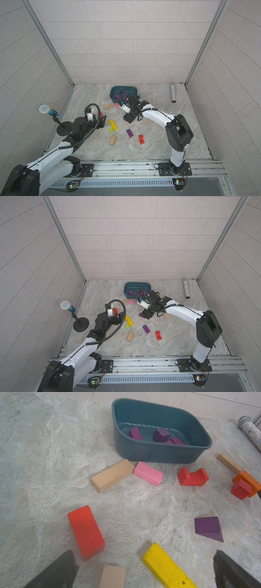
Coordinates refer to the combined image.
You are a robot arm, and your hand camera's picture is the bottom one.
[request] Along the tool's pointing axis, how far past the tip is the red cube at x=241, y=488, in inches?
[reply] The remaining forward travel before the fingers are even with the red cube at x=241, y=488 is 9.0 in.
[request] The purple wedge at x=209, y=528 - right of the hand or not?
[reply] yes
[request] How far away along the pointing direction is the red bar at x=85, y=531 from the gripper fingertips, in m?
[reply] Along where the gripper points, the separation between its tips and the red bar at x=85, y=531 is 0.078 m.
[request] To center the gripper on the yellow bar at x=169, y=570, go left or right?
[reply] In this image, the yellow bar at x=169, y=570 sits on the gripper's right.
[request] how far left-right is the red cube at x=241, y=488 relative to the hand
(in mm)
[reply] To line the gripper up with the red cube at x=241, y=488, it needs to move 229 mm right.
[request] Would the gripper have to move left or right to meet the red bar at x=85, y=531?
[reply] For alignment with the red bar at x=85, y=531, the direction of travel is left.
